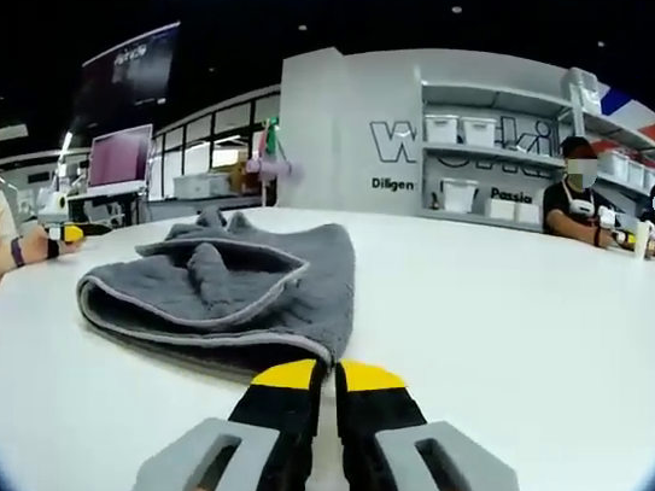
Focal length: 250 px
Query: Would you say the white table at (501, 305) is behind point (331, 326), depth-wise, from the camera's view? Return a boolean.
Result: True
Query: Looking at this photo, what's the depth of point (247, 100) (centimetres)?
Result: 379.2 centimetres
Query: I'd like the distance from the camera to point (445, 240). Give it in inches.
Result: 21.4 inches
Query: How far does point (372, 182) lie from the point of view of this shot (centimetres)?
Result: 276.3 centimetres
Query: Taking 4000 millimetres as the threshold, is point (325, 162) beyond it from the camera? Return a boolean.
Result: False
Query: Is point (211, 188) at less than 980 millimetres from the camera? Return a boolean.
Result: False
